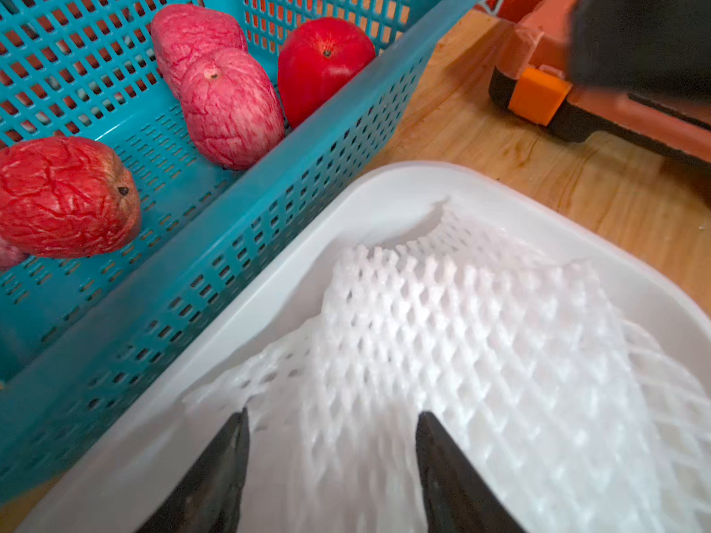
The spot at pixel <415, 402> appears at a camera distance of 112 mm.
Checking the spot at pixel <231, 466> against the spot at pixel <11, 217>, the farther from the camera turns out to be the spot at pixel <11, 217>.
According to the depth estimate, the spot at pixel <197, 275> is 84 mm from the camera.
